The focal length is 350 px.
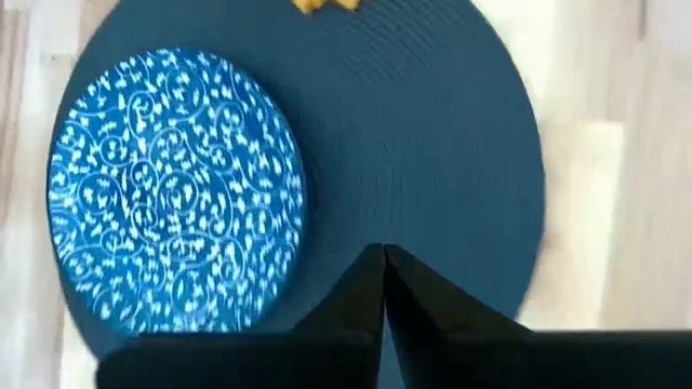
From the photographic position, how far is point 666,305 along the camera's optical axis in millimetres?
189

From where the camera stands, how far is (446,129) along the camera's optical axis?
213mm

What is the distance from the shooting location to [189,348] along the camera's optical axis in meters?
0.033

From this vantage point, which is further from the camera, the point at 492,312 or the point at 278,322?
the point at 278,322

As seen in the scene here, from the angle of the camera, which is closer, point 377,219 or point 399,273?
point 399,273

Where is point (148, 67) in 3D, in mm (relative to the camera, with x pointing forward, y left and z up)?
(245, 142, 92)

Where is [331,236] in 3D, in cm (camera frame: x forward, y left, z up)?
(23.5, 1.1, -2.6)

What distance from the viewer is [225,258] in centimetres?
24.4

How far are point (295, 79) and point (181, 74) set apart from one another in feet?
0.268

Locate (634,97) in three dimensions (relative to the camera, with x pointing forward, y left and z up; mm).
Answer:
(192, -159, 56)

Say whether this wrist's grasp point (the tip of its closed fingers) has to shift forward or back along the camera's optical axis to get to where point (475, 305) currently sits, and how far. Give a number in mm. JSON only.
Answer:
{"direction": "back", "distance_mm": 43}

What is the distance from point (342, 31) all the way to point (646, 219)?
0.212 metres

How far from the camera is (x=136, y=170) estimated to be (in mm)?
262

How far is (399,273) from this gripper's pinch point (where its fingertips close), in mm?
27

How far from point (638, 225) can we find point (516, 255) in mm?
66

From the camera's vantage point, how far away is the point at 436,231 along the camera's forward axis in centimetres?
21.8

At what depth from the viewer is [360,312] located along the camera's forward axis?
62 millimetres

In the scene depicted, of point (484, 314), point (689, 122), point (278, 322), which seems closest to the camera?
point (484, 314)

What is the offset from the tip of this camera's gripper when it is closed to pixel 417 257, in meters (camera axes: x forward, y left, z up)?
(0.113, -0.034, -0.020)

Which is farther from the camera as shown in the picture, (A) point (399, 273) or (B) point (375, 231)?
(B) point (375, 231)

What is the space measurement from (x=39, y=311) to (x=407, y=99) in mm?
356

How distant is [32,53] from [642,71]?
1.492 ft

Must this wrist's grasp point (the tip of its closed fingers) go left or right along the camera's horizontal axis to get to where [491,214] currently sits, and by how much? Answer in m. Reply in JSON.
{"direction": "right", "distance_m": 0.076}

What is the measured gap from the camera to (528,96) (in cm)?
20.1

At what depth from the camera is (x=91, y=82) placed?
273mm

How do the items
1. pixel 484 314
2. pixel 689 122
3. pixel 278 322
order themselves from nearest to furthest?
pixel 484 314 < pixel 689 122 < pixel 278 322

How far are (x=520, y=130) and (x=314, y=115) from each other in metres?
0.129
